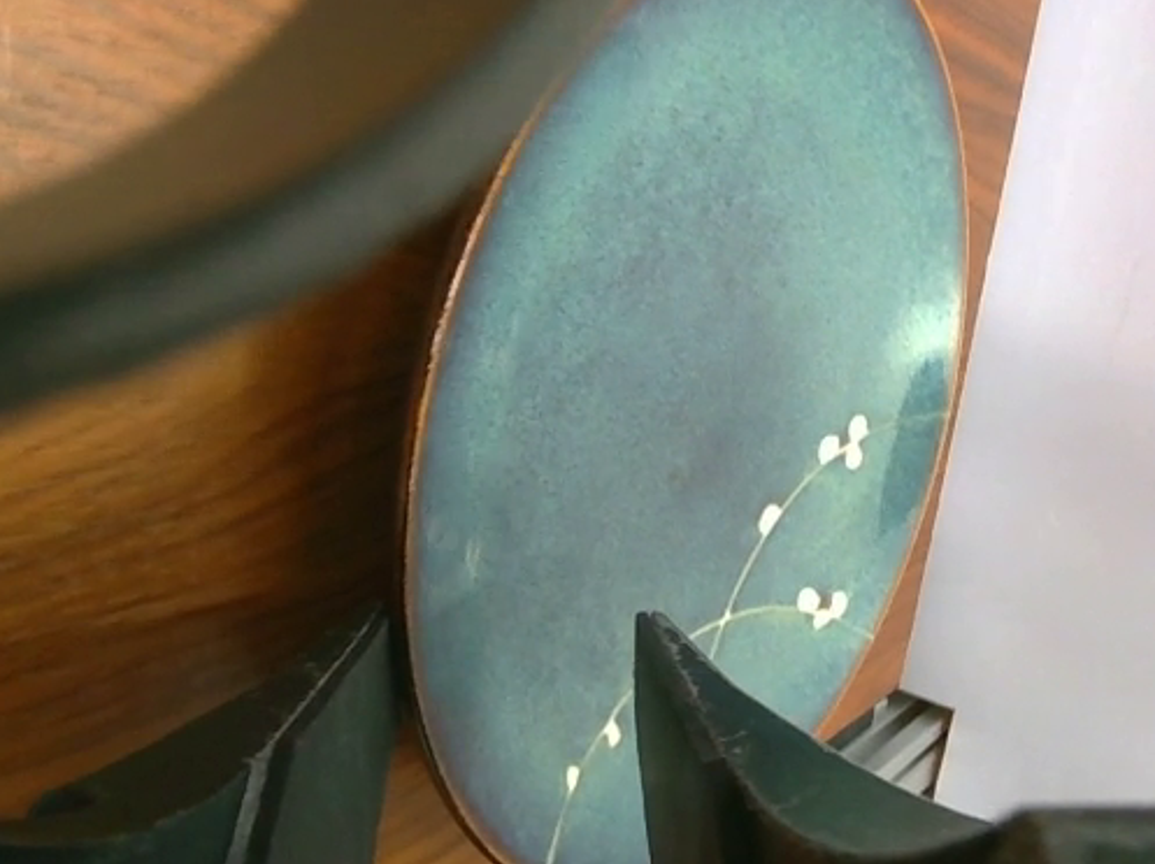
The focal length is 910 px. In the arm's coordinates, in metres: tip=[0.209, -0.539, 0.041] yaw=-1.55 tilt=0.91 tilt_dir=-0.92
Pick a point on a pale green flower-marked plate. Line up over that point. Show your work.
Pale green flower-marked plate: at (686, 398)
Spot straight below the gripper: (429, 593)
Error right in the picture ≈ 0.082 m
Error up in the picture ≈ 0.018 m
Picture right, in the arm's axes = (cos(yaw), sin(yaw)) = (cos(-1.55), sin(-1.55)) = (0.021, -1.000)
Picture up, in the arm's axes = (-sin(yaw), cos(yaw)) = (1.000, 0.021)
Move = error right × picture right + error up × picture up = 0.082 × (0.021, -1.000) + 0.018 × (1.000, 0.021) = (0.020, -0.082) m
New position = tip + move = (0.209, -0.539) + (0.020, -0.082) = (0.229, -0.621) m
Distance to move = √(0.020² + (-0.082)²) = 0.084 m
Lined up before the move (within 0.02 m)? 0.084 ≥ 0.02, so no
